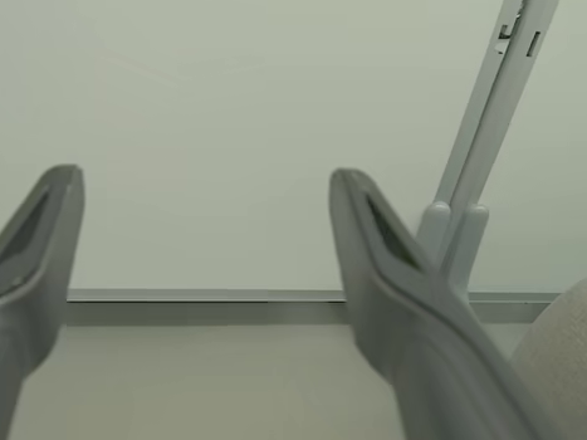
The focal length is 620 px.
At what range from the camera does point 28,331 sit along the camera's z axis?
0.08 meters

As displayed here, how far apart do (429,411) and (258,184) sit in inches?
29.00

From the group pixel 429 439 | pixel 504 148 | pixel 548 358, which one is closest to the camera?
pixel 429 439

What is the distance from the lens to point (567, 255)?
1.07m

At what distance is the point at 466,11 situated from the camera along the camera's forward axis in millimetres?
788

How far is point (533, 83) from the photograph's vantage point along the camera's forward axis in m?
0.88

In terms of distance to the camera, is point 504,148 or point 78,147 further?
point 504,148

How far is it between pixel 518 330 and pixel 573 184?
0.26 metres

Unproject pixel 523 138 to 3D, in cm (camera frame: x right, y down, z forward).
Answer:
(32.0, -11.6, 92.3)

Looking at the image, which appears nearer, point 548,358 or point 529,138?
point 548,358

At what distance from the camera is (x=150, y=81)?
2.252ft

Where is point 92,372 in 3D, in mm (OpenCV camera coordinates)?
(-258, 199, 790)

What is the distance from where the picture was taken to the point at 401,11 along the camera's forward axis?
0.76 m

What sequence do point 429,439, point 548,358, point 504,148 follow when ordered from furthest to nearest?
point 504,148 > point 548,358 > point 429,439

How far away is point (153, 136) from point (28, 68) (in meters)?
0.17

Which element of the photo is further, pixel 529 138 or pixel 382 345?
pixel 529 138

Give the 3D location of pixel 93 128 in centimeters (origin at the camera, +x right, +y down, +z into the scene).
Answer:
(-23.1, -10.5, 69.1)

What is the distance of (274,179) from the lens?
2.668ft

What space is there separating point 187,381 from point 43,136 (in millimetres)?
372

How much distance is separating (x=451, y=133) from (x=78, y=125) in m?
0.50

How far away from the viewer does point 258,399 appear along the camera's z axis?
2.726ft

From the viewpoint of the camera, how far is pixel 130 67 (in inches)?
26.38

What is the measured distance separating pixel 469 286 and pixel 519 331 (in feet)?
0.41
